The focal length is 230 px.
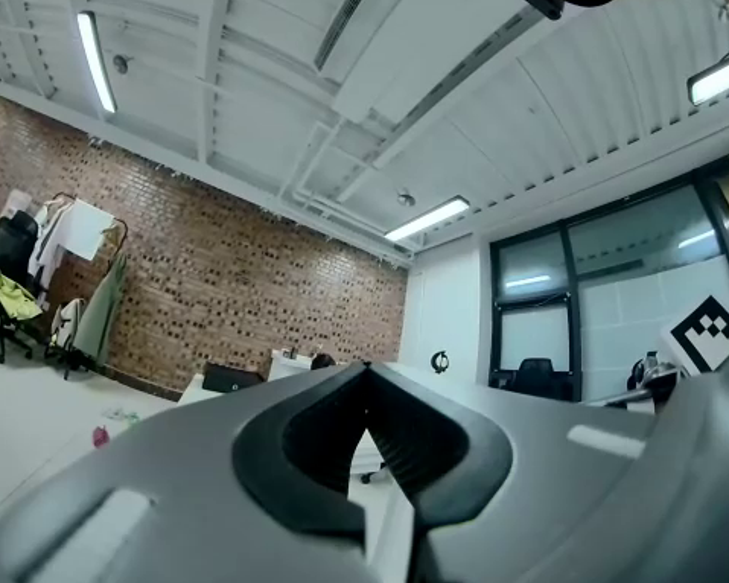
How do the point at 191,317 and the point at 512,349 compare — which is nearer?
the point at 191,317

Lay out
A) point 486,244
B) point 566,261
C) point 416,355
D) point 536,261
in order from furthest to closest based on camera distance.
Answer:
point 416,355 → point 486,244 → point 536,261 → point 566,261

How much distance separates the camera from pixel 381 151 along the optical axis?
1.877 m

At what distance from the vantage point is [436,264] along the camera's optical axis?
3311mm

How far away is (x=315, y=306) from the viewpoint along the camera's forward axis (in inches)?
114.13

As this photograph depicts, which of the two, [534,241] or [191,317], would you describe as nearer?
[191,317]

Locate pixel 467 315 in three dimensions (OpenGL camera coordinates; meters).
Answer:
(1.236, -0.315, -2.644)

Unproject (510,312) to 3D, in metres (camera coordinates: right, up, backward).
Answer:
(1.745, -0.300, -2.514)

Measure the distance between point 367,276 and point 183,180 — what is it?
2.781 metres

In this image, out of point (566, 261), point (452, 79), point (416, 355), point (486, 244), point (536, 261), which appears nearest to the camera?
point (452, 79)

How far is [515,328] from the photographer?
242.6 centimetres

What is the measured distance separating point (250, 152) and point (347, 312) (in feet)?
7.921

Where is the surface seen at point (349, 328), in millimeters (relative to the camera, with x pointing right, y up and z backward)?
(-204, -498, -3120)

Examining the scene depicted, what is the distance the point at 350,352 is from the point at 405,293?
4.360ft

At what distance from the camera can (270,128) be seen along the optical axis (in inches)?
74.60

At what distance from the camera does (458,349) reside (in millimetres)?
2630

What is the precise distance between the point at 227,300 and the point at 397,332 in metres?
2.422

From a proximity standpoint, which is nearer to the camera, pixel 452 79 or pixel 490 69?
pixel 490 69

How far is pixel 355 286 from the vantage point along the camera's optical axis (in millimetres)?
3251

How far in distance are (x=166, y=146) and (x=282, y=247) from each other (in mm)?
2038

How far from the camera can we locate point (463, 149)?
180.0 centimetres

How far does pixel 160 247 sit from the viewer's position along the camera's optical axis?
1977 millimetres

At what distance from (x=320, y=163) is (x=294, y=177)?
18.02 inches
